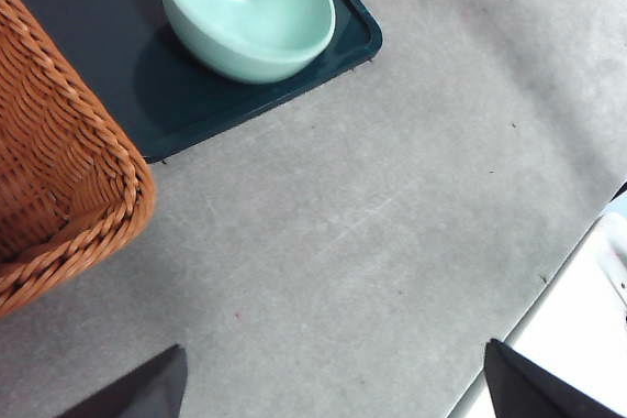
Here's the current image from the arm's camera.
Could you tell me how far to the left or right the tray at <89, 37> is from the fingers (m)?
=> left: 0.164 meters
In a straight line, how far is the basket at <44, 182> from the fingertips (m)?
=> approx. 0.234 meters
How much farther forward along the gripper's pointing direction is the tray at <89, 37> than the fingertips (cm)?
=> approx. 24.9 centimeters
